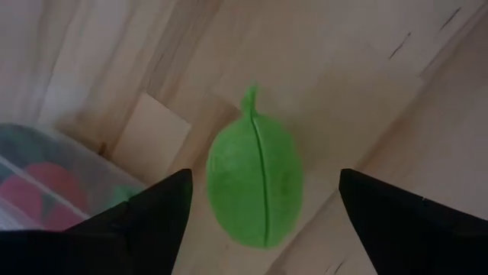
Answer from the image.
Query: How wide does the hand have to open to take the light green oblong toy fruit near (x=255, y=187)?
Result: Roughly 0.049 m.
Query: What's the overall length of the light green oblong toy fruit near (x=255, y=187)?
Result: Roughly 0.085 m.
